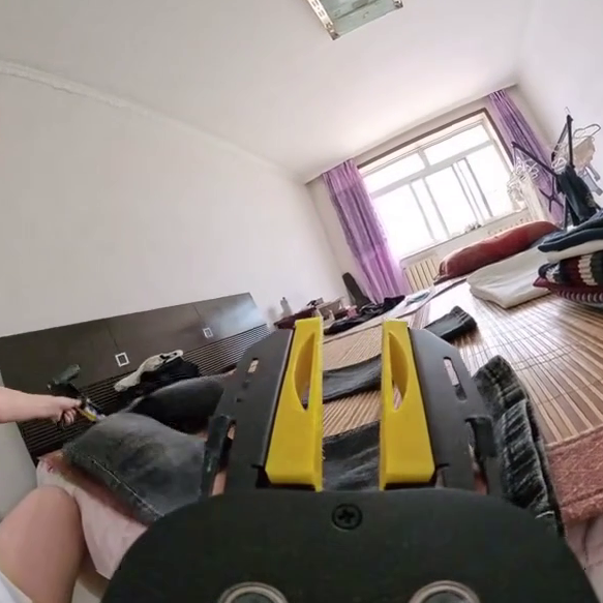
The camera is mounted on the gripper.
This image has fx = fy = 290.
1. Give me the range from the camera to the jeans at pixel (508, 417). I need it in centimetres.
17.2 centimetres
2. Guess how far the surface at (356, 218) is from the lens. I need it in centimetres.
479.8 centimetres
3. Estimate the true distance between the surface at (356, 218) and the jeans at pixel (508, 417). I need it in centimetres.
492.7 centimetres
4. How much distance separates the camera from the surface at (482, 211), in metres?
3.965 metres
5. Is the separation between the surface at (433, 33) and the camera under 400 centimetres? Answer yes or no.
Yes
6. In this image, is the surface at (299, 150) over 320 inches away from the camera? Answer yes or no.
No
